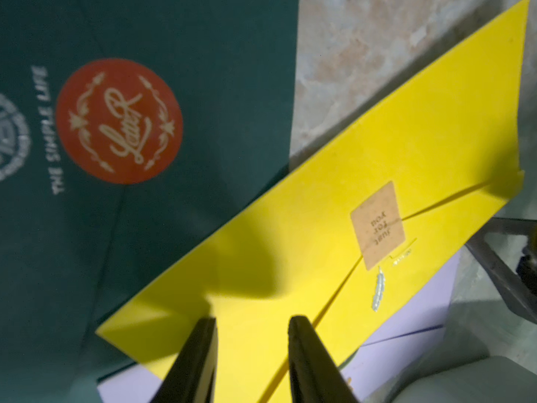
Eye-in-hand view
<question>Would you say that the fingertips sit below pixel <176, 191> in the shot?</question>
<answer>Yes.</answer>
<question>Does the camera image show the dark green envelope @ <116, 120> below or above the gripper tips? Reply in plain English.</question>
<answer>The dark green envelope @ <116, 120> appears above the gripper tips in the camera image.</answer>
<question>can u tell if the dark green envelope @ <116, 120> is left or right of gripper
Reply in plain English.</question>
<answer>Left, I think.</answer>
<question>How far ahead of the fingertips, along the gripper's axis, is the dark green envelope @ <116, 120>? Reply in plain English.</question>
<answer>0.5 centimeters or so.</answer>
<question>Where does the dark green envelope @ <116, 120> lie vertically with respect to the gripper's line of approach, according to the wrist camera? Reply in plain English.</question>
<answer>Go 7.2 centimeters up.</answer>
